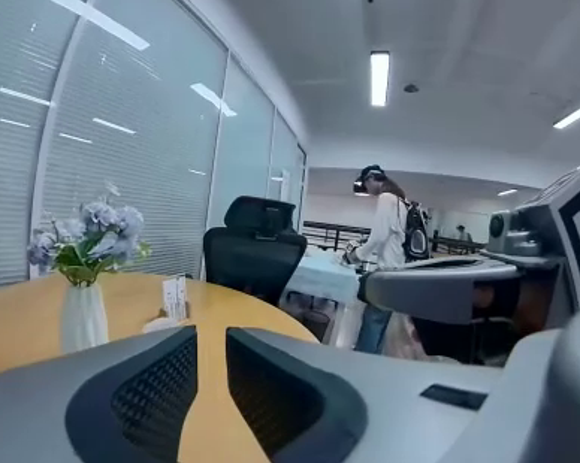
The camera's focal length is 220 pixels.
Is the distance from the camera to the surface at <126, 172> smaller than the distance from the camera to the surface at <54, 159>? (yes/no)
No.
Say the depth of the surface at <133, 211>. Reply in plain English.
Estimated at 241 mm.
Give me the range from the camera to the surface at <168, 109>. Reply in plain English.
Estimated at 1013 mm.
